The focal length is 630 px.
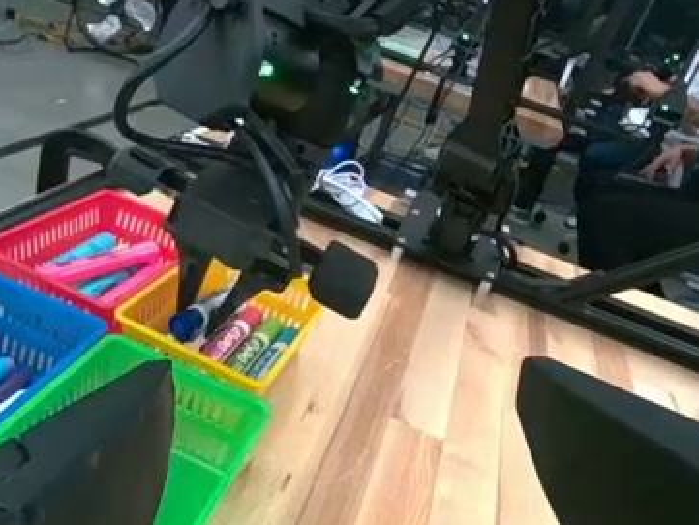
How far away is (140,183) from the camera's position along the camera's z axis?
40.0 centimetres

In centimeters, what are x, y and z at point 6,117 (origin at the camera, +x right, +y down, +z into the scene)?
(-168.5, -71.6, 295.9)

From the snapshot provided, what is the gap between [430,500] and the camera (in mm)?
429

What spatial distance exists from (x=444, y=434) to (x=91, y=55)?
4406 millimetres

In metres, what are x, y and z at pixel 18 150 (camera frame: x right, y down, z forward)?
(-1.475, -0.502, 2.684)

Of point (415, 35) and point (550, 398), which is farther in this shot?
point (415, 35)

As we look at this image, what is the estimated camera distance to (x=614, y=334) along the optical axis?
734mm

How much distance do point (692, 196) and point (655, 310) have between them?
152.0 cm

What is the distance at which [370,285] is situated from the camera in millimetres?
401

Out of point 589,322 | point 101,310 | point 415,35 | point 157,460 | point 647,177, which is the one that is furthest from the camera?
point 647,177

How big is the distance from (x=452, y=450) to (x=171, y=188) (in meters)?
0.284

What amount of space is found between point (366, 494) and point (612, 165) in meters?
2.295

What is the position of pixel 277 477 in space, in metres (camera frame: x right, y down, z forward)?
(-0.047, 0.140, 0.402)

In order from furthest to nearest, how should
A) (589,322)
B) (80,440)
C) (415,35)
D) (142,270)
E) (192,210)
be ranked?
1. (415,35)
2. (589,322)
3. (142,270)
4. (192,210)
5. (80,440)

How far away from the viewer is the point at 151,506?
0.090 meters

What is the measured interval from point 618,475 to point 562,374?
0.066 ft

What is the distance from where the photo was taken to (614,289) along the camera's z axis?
2.357 feet

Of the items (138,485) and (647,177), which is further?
(647,177)

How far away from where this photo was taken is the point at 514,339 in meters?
0.661

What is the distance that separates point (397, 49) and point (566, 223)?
75.50 inches

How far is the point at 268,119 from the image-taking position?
0.370 m

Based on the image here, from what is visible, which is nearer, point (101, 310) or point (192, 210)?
point (192, 210)

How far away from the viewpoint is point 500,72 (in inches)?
24.24
